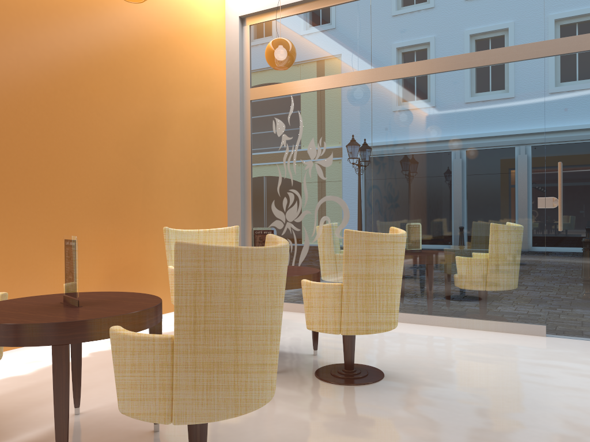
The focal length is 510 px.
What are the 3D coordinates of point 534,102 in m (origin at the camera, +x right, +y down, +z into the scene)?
(2.16, -1.06, 4.60)

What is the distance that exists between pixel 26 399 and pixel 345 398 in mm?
1934

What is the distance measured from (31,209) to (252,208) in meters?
2.63

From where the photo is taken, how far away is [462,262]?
4.92m

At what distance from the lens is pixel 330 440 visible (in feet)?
8.19

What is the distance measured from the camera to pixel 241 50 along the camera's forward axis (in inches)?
242

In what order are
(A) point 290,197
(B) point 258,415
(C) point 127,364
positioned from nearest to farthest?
(C) point 127,364 < (B) point 258,415 < (A) point 290,197

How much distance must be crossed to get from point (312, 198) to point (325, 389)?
283 cm

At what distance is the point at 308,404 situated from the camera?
2972 mm

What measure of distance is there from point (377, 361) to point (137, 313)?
7.04 feet

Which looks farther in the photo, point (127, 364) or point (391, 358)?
point (391, 358)

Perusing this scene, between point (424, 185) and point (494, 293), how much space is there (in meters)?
1.22

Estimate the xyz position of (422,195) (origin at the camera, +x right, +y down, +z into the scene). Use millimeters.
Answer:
(1277, -251, 5114)

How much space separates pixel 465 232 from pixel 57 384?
389cm

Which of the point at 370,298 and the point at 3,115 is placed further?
the point at 3,115

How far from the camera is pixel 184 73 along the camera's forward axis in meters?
5.58

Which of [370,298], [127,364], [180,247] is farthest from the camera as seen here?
[370,298]

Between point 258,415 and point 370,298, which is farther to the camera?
point 370,298

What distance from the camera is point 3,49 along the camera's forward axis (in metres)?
3.85

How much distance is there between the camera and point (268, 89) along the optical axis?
6003mm

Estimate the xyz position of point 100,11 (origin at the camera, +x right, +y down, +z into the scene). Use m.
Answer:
(-1.76, -1.89, 4.62)

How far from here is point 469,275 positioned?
489 centimetres

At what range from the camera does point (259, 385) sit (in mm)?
1972
